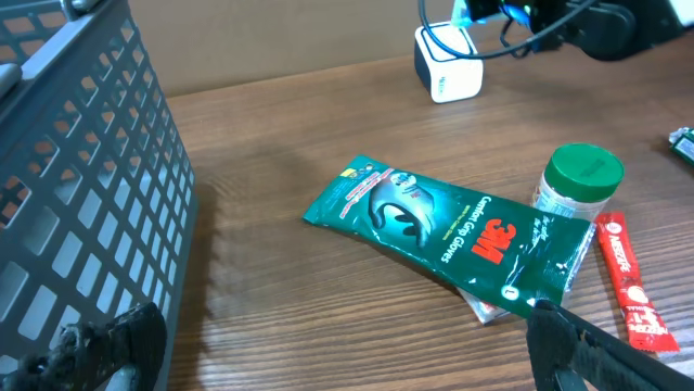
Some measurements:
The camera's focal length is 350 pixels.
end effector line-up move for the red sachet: 0.268 metres to the right, then 0.175 metres down.
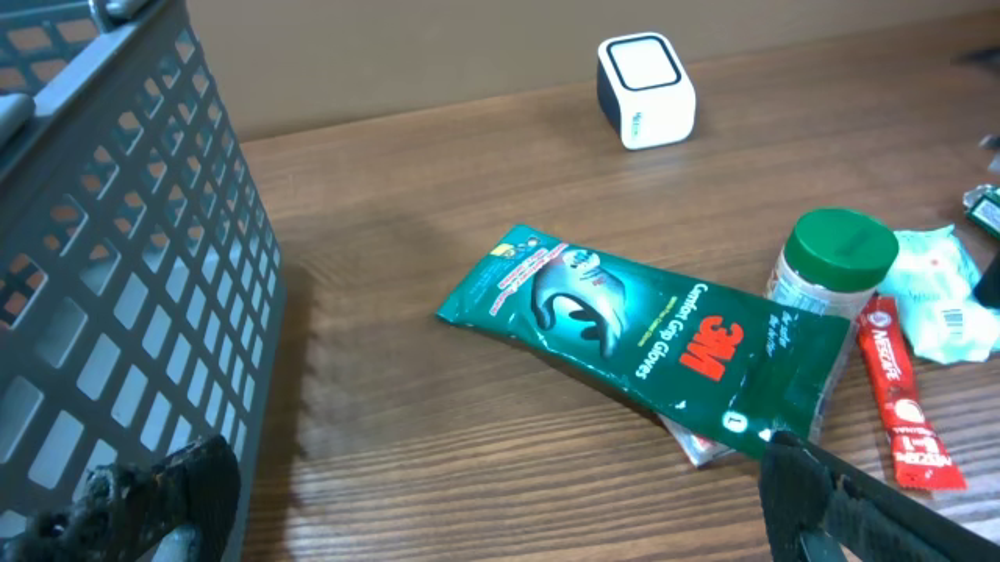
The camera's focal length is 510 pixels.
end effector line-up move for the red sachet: 0.265 metres to the right, then 0.171 metres down.
